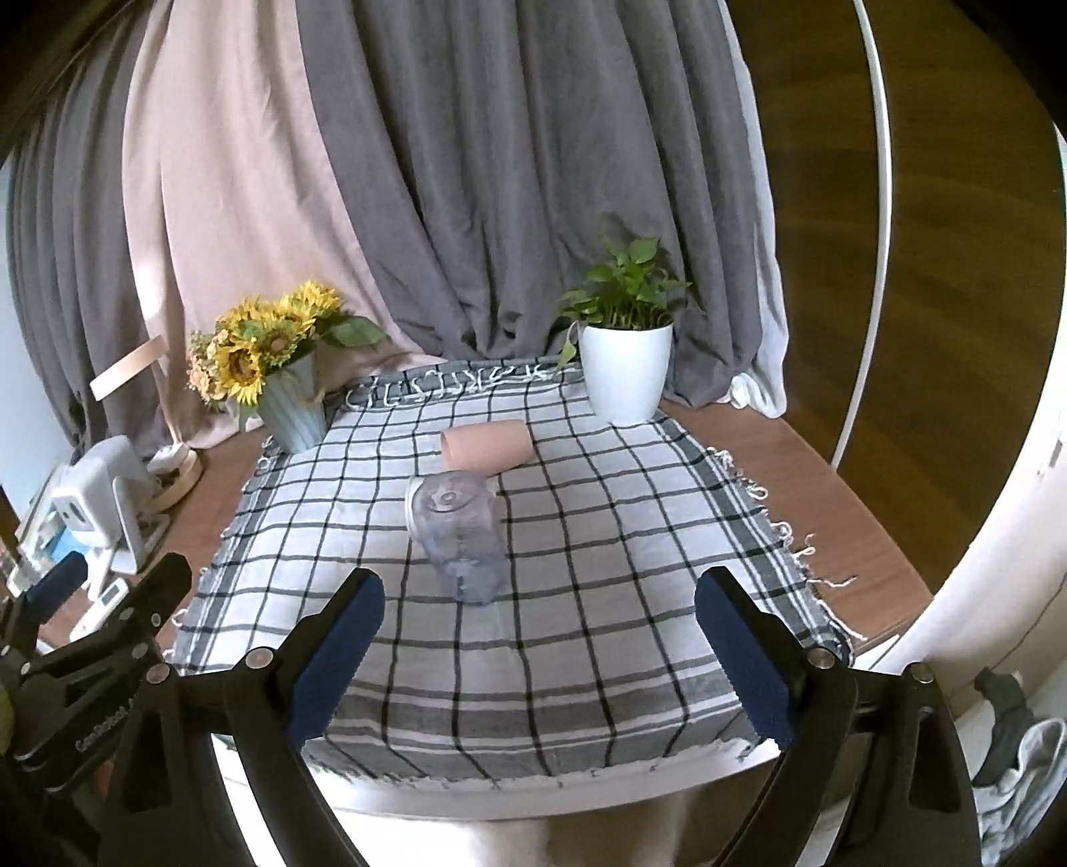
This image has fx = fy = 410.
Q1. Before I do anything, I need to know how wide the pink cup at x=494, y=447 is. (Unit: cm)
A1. 6.9 cm

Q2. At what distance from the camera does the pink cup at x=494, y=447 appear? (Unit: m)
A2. 0.515 m

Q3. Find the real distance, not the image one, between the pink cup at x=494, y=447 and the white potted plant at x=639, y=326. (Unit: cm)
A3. 27.9 cm

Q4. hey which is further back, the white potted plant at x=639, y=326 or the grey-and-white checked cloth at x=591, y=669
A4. the white potted plant

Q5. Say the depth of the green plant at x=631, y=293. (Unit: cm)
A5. 49.7 cm

